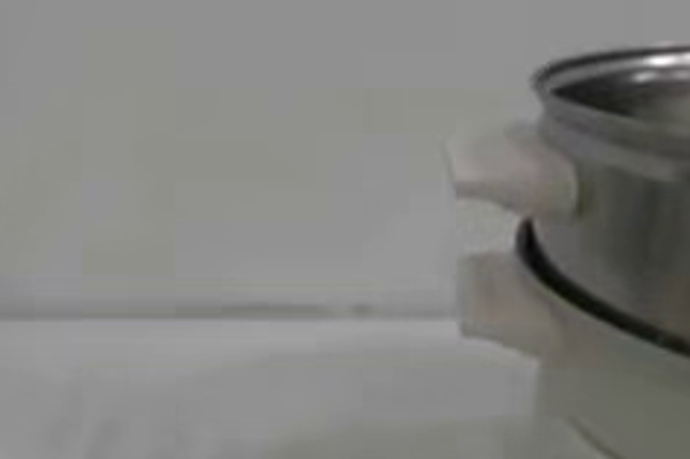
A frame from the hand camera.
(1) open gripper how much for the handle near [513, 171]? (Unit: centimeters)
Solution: 4.6 cm
